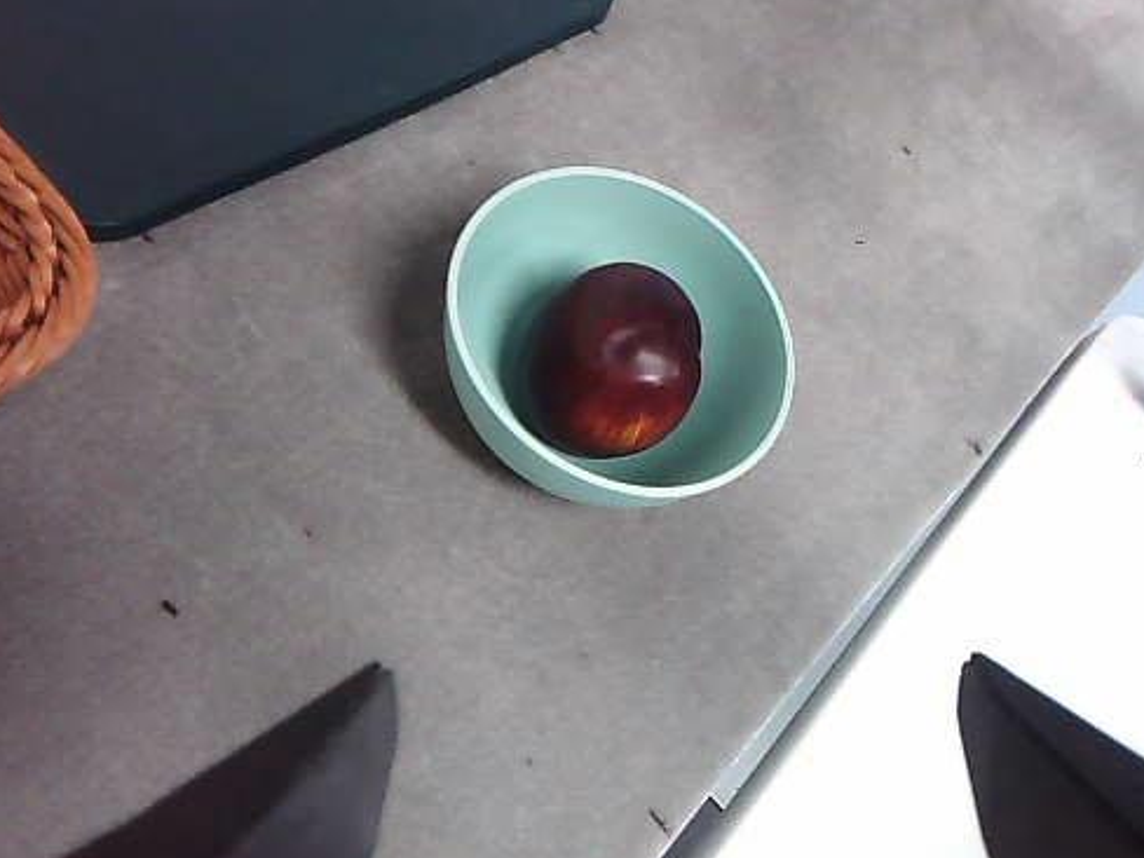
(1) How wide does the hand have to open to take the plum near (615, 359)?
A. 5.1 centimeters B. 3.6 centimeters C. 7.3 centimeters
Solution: A.
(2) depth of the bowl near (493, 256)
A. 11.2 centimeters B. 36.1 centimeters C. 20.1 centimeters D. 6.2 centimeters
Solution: B.
